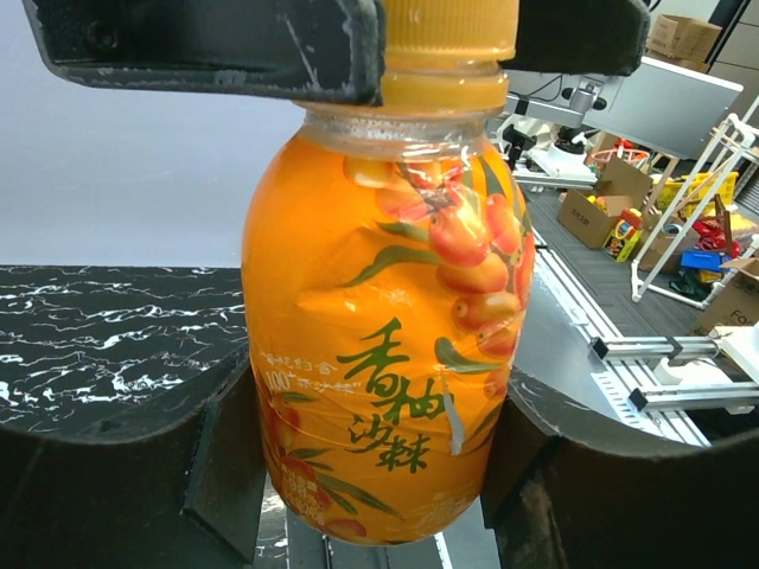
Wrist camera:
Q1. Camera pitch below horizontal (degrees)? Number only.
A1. 37

